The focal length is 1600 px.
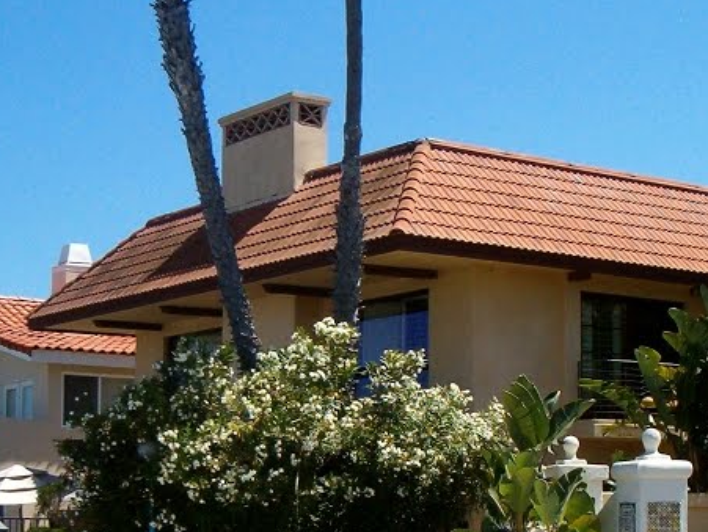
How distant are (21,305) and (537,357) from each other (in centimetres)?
1969

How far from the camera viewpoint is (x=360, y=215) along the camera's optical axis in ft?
72.4

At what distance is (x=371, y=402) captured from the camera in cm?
2002

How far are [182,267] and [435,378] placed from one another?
5.53 meters

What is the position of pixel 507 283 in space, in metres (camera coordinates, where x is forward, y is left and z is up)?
(24.43, -2.34, -0.27)

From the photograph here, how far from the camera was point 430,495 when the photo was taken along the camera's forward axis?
64.9ft

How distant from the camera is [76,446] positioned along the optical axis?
21.7 metres

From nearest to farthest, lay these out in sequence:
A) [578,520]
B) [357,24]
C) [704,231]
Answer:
[578,520], [357,24], [704,231]

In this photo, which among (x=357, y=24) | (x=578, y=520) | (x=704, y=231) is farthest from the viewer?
(x=704, y=231)

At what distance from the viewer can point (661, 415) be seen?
885 inches

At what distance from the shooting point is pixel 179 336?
3041 centimetres

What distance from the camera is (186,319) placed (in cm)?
2978

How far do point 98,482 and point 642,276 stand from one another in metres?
9.19

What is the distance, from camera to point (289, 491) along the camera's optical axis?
19372 mm

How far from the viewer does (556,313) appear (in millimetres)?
24955

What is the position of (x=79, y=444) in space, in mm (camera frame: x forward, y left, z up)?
(21638, 3746, -2436)

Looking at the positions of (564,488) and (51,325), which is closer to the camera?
(564,488)

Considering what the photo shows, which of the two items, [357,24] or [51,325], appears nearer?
[357,24]

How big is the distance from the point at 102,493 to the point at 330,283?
6259 millimetres

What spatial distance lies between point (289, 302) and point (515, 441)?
7871 millimetres

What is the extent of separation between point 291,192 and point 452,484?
935 cm

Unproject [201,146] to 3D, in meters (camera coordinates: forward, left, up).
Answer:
(21.94, 2.08, 1.62)

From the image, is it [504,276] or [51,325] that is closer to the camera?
[504,276]
